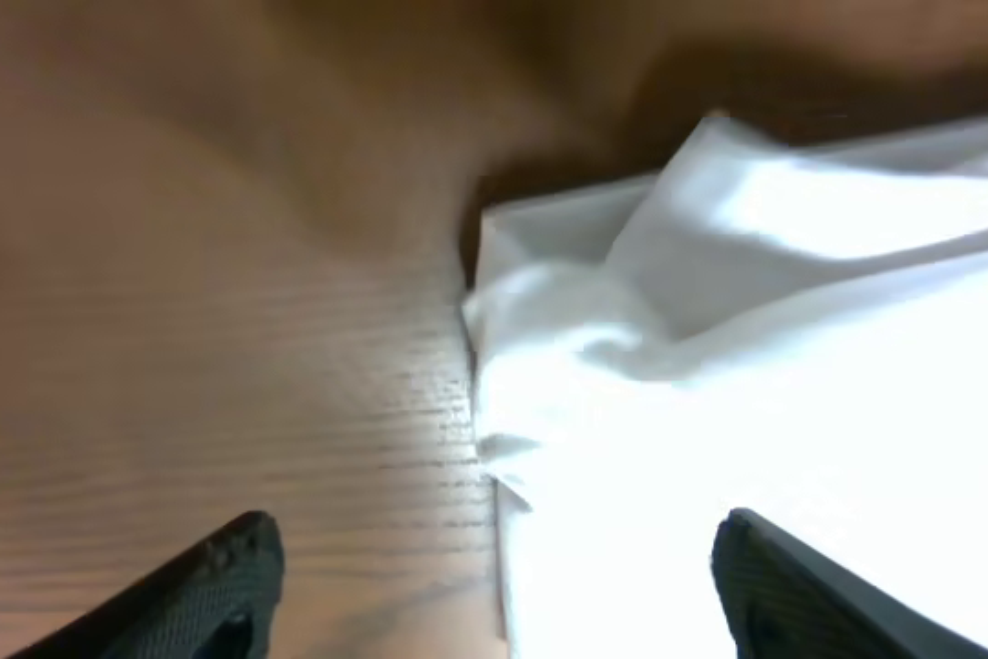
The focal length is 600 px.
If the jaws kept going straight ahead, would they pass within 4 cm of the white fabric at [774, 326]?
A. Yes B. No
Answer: B
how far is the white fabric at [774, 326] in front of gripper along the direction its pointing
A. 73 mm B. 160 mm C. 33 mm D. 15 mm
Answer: A
